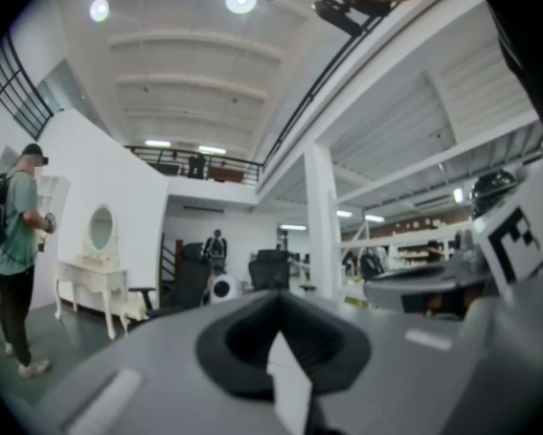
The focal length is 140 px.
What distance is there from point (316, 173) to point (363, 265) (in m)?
1.105

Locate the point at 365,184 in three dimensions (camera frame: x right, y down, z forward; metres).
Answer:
(1.882, -0.675, 2.552)

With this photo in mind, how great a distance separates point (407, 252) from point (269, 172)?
19.049 feet

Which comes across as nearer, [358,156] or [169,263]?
[358,156]

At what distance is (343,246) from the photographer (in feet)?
3.788

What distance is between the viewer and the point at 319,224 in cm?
134.1

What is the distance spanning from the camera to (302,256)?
6.012 metres

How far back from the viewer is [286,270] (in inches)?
64.52

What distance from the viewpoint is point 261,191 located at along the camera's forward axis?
3.338 m

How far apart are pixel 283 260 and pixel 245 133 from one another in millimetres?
5667

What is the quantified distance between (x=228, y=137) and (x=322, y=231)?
6.070m

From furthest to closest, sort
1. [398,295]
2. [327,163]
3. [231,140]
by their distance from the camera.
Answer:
[231,140] → [327,163] → [398,295]

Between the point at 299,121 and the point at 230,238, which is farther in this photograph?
the point at 230,238

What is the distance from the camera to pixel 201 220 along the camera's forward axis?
398.9 centimetres

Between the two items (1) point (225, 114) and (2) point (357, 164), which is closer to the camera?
(2) point (357, 164)

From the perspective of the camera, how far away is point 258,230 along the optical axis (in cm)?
461.2

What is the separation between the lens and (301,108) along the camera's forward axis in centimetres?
235.7

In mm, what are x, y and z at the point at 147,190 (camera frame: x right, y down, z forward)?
(-1688, -374, 1609)

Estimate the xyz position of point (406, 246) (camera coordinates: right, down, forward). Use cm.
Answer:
(518.9, 111.7, 423.5)

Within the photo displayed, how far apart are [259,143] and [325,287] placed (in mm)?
4790

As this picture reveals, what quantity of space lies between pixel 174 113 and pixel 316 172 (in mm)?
5779

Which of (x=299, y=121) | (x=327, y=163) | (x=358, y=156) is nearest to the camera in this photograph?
(x=327, y=163)

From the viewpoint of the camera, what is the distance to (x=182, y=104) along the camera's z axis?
392.5 cm
